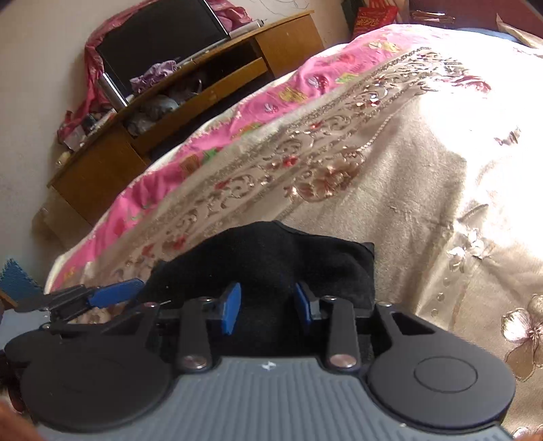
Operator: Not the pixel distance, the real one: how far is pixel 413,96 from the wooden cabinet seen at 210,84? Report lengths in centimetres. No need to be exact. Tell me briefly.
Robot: roughly 88cm
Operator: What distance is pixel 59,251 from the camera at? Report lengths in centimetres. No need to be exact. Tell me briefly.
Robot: Roughly 113cm from the viewpoint.
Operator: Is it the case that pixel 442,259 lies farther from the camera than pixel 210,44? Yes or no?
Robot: no
